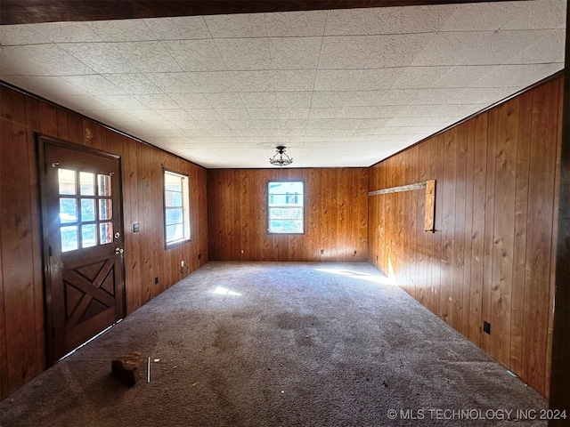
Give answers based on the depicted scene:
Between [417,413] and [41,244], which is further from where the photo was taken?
[41,244]

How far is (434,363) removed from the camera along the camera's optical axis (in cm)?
216

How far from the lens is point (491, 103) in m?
2.20

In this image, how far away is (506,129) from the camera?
83.4 inches

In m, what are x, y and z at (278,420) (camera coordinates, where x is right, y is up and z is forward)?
(-0.05, -1.41, 1.59)

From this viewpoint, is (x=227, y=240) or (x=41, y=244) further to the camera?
(x=227, y=240)

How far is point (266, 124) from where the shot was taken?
2814 millimetres

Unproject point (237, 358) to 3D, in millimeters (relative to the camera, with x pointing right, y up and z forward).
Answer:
(-455, -1390, 2232)

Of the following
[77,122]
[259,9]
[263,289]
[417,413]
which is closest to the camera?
[259,9]

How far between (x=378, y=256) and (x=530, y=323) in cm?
355

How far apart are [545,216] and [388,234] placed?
307 cm

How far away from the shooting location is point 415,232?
3.72 metres

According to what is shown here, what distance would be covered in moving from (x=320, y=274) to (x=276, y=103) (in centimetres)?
378

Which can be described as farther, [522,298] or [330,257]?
[330,257]

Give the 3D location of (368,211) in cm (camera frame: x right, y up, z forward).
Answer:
(216, 6, 605)

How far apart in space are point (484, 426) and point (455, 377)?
44cm

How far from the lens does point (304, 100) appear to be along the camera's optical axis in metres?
2.15

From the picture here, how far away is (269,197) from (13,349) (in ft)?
16.1

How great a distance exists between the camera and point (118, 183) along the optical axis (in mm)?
3043

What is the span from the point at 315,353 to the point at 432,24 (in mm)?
2670

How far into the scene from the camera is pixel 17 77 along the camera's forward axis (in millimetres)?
1737

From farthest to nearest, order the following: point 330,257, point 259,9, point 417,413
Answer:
1. point 330,257
2. point 417,413
3. point 259,9

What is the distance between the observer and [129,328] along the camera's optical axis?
2.82 metres
